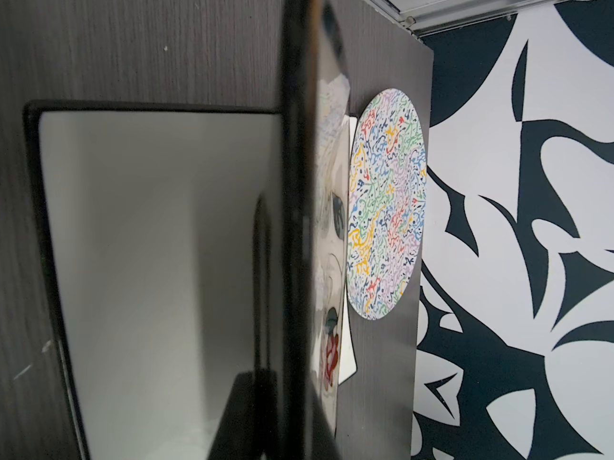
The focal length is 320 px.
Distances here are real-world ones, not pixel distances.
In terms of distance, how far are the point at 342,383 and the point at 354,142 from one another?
249mm

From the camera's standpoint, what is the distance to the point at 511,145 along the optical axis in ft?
1.67

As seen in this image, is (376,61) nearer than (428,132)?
Yes

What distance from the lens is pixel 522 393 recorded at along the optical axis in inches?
22.51

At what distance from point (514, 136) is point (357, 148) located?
316 millimetres

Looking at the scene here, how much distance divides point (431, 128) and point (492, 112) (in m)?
0.09

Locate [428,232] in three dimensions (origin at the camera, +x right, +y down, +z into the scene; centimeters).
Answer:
(21.0, 0.2, 59.6)

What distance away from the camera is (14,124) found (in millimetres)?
108

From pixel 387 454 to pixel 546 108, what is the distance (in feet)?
1.74

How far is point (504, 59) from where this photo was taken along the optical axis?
49.1 cm

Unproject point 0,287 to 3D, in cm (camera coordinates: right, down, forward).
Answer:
(-11.8, 2.1, 11.1)

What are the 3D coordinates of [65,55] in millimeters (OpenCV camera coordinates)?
(-101, -68, 118)

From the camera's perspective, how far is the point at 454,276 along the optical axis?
23.20 inches

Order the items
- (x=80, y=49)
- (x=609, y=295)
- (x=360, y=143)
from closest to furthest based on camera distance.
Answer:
(x=80, y=49), (x=360, y=143), (x=609, y=295)

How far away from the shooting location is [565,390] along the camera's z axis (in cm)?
54.0

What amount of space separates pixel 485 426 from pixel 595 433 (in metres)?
0.14

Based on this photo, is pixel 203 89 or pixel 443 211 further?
pixel 443 211

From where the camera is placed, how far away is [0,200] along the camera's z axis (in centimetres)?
10.7

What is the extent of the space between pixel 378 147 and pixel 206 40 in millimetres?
237

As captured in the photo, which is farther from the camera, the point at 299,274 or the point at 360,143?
the point at 360,143

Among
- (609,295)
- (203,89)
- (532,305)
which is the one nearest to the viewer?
(203,89)

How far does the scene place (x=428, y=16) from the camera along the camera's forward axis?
50.6 centimetres

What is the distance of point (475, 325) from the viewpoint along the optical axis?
23.12 inches
